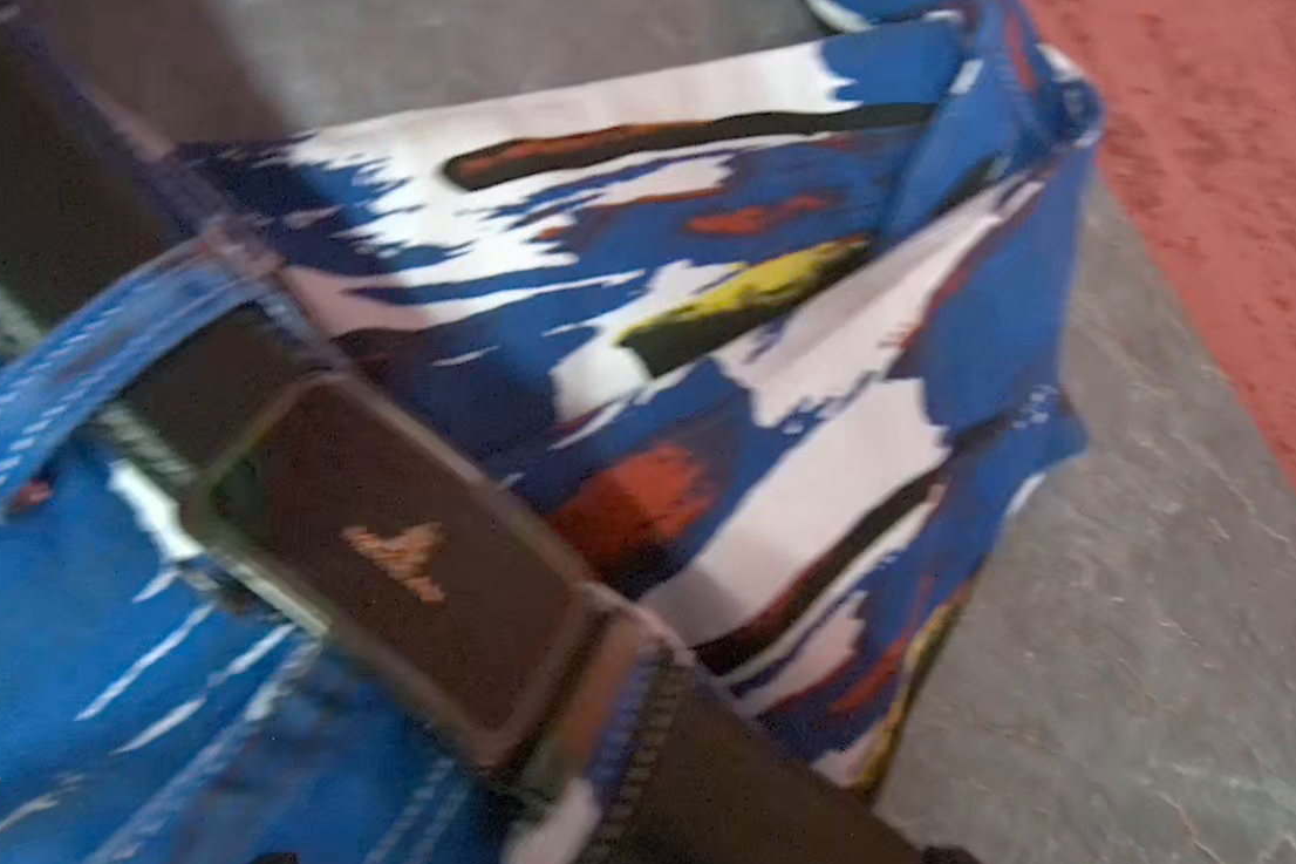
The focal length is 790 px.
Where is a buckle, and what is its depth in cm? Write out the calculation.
Pixel: (366, 529)
Endpoints: (244, 432), (560, 685)
Size in the image = sqrt((560 - 244)^2 + (685 - 432)^2) = 405 px
Physical size ≈ 7.6 cm
Distance = focal length * physical size / size in the image = 790 * 7.6 / 405 = 14.8 cm
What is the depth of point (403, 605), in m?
0.15
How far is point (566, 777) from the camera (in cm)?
15.6
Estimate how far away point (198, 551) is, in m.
0.15
